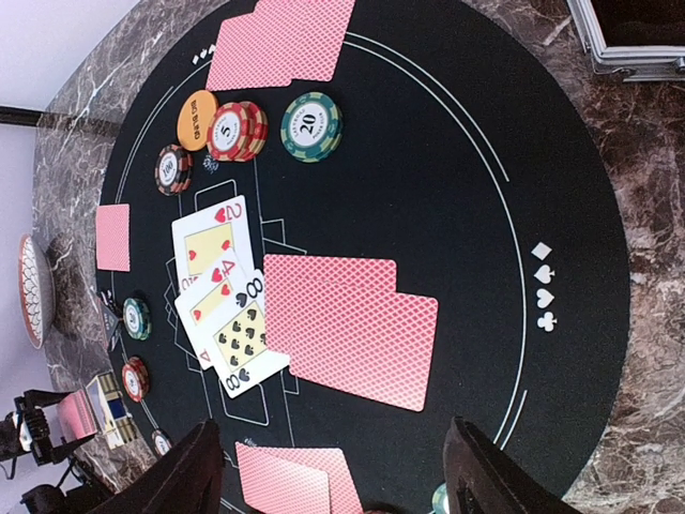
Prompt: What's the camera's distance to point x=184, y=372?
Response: approximately 0.288 m

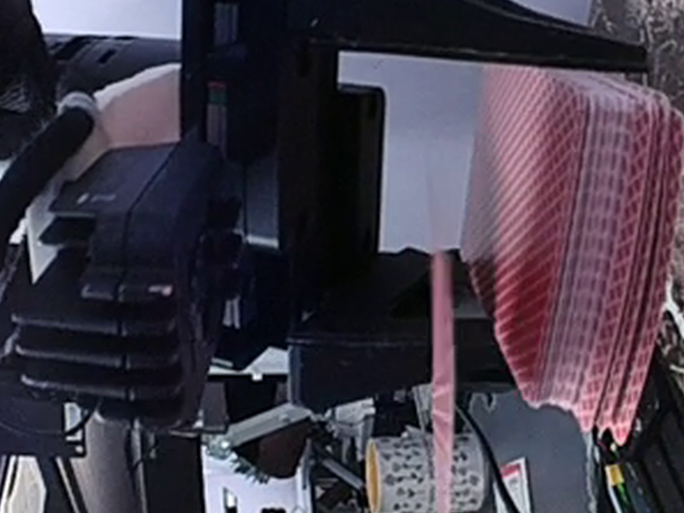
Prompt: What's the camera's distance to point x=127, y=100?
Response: approximately 0.155 m

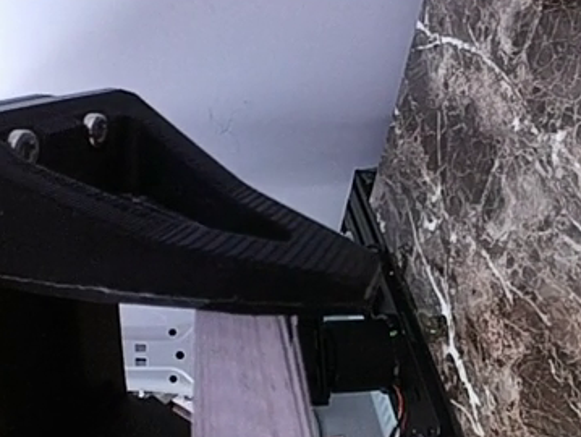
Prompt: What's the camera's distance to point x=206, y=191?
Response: approximately 0.107 m

